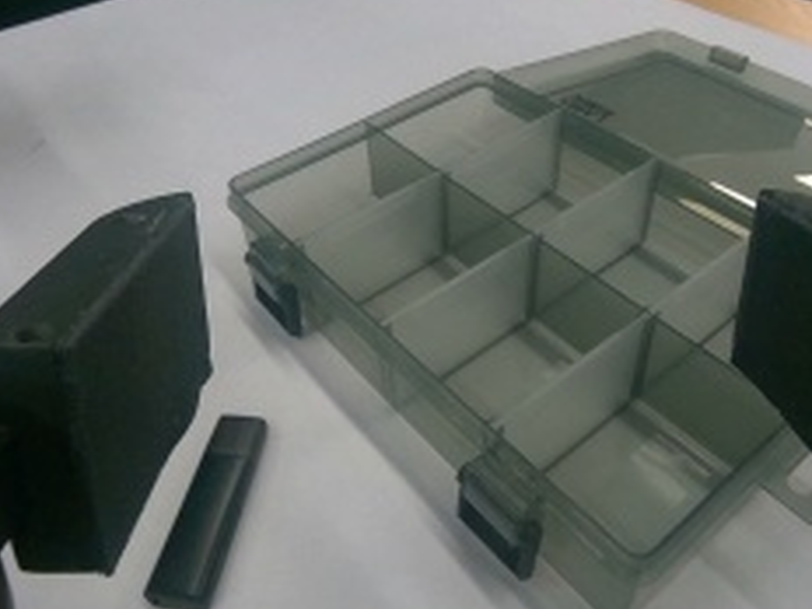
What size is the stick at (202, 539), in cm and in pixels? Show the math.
Actual span ≈ 5.9 cm
Edge pixels: (174, 606), (254, 419)
Span in the image = √((254 − 174)² + (606 − 419)²) = 203 px
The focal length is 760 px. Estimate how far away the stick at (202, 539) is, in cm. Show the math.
Depth = focal length × actual span / span in the image = 760 × 5.9 / 203 = 22.1 cm
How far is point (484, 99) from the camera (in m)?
0.332
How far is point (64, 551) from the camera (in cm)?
7.5
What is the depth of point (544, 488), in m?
0.185
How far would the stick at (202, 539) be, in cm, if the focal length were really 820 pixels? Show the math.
Depth = focal length × actual span / span in the image = 820 × 5.9 / 203 = 23.8 cm
